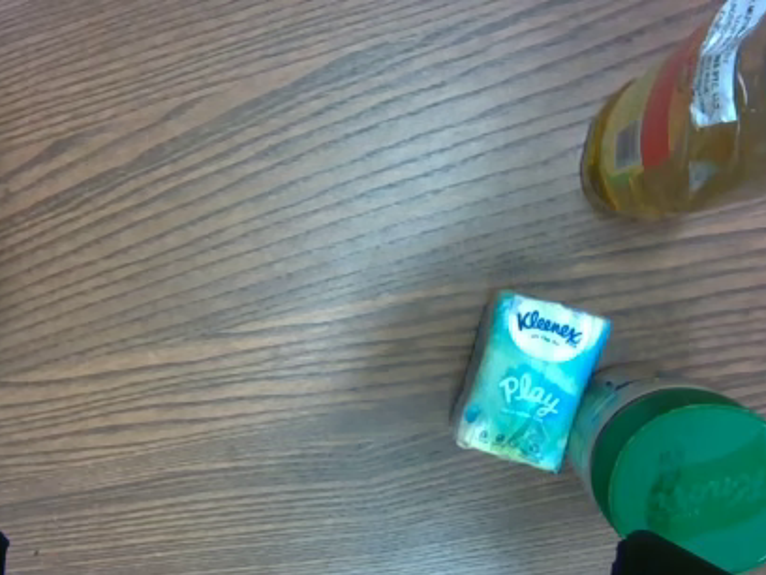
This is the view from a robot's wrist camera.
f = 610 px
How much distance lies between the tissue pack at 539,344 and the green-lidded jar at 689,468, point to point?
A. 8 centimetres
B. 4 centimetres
A.
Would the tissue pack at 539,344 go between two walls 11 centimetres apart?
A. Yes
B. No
A.
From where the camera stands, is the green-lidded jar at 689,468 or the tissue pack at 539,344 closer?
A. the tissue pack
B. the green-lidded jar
B.
